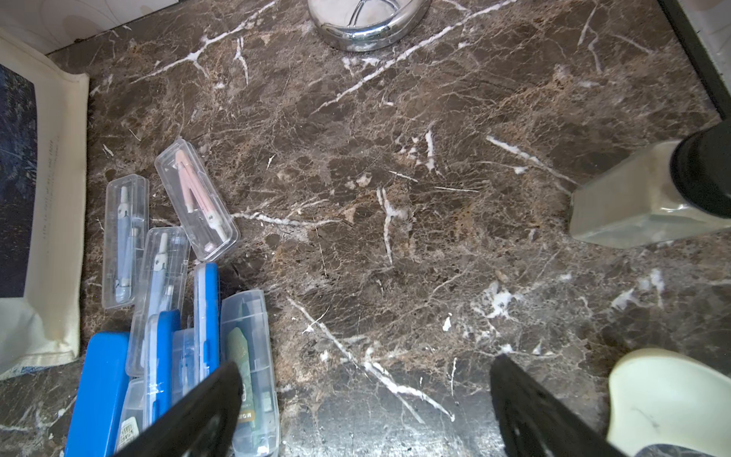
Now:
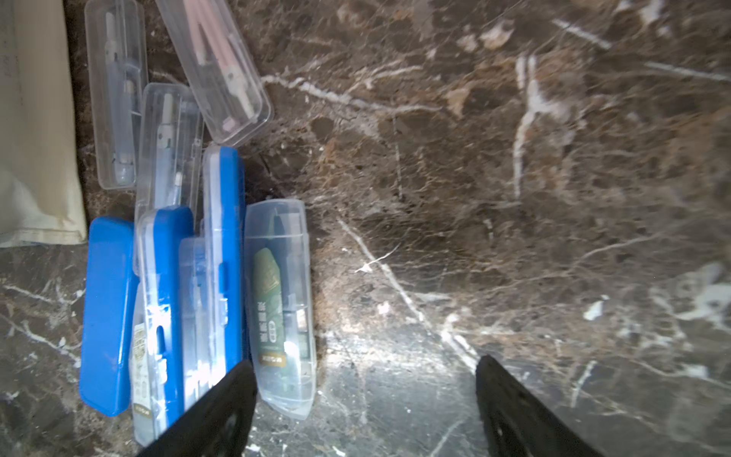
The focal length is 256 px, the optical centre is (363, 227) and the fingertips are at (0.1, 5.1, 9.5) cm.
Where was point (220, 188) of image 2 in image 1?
[205, 289]
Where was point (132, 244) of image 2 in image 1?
[127, 348]
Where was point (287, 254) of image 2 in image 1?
[252, 329]
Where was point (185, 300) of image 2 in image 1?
[175, 379]
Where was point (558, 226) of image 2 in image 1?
[416, 276]
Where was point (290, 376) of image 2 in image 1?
[259, 428]
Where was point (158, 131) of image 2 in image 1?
[155, 259]
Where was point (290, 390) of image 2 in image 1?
[259, 442]
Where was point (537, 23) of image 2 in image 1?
[382, 173]
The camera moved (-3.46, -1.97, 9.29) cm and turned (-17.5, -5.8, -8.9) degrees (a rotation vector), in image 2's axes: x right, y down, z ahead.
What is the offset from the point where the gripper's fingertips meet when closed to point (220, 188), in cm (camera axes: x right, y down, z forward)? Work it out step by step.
Same point in image 1: (205, 289)
Lens distortion: small
Without the rotation = (205, 289) rotated by (17.5, 5.8, 8.9) degrees = (239, 187)
Disparity in x = 239 − 220 = 19 px
Pixels from centre = 239 − 363 = -124 px
Depth = (focal length × move right − pixels from centre × move ahead) / disparity = (256 × (-3.46) − (-124) × 9.29) / 19 = (-885.76 − (-1151.96)) / 19 = 266.2 / 19 = 14.0 cm
Right of the camera ≈ -7.9 cm
Down from the camera ≈ -1.9 cm
From the fingertips = (right, down, depth) − fingertips = (-7.9, -1.9, 14.0) − (0.1, 5.1, 9.5) = (-8.0, -7.0, 4.5) cm
Between the fingers? no
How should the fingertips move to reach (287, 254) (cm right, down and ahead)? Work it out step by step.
Same point in image 1: (252, 329)
Lens distortion: small, but non-square pixels can throw off triangulation
Depth by eye ≈ 16.4 cm
Right of the camera = (x − centre x) × depth / focal length = (287 − 363) × 16.4 / 256 = -4.9 cm
Down from the camera = (y − centre y) × depth / focal length = (254 − 227) × 16.4 / 256 = 1.7 cm
From the fingertips = (right, down, depth) − fingertips = (-4.9, 1.7, 16.4) − (0.1, 5.1, 9.5) = (-5.0, -3.4, 6.9) cm
Between the fingers? no
